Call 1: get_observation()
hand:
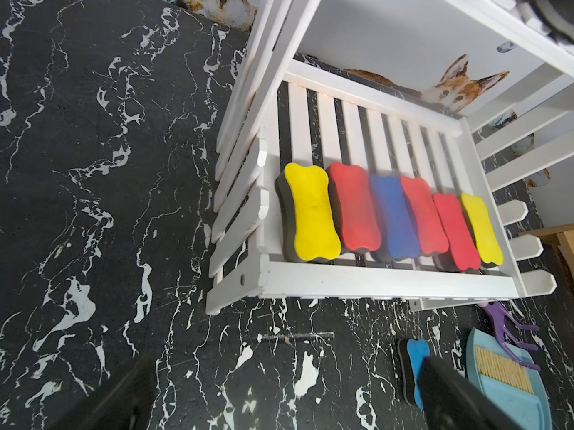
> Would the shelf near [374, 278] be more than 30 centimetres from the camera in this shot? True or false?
False.
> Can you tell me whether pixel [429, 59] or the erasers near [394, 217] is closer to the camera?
The erasers near [394, 217].
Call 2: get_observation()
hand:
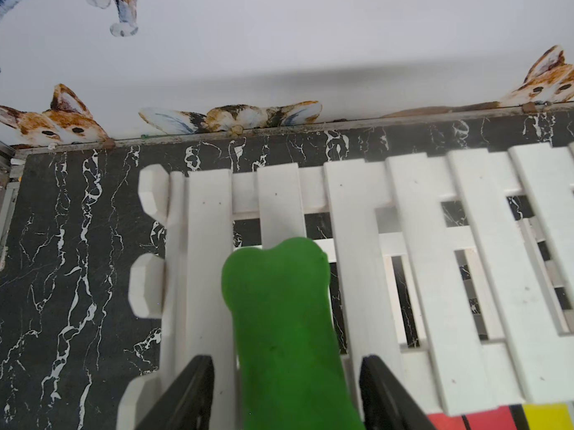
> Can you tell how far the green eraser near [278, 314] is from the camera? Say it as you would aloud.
Nine centimetres.
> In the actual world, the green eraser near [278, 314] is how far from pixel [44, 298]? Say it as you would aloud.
Forty-five centimetres.
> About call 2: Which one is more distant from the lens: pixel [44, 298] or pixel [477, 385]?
Pixel [44, 298].
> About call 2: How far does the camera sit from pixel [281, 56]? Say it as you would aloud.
Thirty-six centimetres.
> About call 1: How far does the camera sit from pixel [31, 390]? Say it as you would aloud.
Twenty-two centimetres.
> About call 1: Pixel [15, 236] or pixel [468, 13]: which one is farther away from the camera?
Pixel [15, 236].
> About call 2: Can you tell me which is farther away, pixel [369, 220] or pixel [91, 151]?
Pixel [91, 151].
